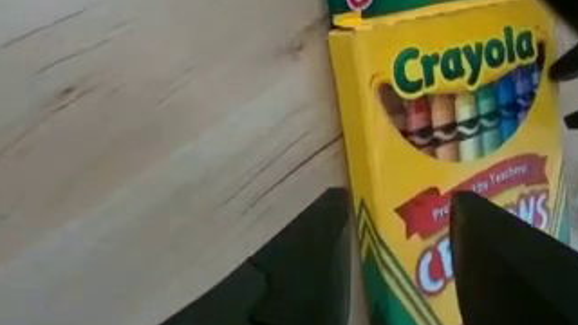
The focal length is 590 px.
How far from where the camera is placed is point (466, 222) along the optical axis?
0.092 metres

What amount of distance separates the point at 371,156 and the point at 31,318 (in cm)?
6.9

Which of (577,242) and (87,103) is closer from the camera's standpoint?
(87,103)

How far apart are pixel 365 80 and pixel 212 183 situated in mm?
38

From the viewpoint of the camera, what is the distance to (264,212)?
0.406ft

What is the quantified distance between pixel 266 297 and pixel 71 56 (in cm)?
5.6

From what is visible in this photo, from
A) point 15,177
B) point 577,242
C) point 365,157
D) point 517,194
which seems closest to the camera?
point 15,177

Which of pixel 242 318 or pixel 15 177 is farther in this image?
pixel 15 177

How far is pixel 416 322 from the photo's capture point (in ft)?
0.454

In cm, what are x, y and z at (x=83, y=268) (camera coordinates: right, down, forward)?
(-3.5, 1.8, 10.7)

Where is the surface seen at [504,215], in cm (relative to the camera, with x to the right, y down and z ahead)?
(3.4, 0.8, 9.0)

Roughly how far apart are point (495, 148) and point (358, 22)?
4.9cm

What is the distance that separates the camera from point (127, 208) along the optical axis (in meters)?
0.109

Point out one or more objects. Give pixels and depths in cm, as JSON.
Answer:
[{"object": "crayon box", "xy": [450, 143], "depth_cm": 13.5}]

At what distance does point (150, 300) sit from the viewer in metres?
0.114

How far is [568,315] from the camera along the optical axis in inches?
2.41

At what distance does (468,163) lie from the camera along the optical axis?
0.455 ft

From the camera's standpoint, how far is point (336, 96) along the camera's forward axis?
5.06 inches
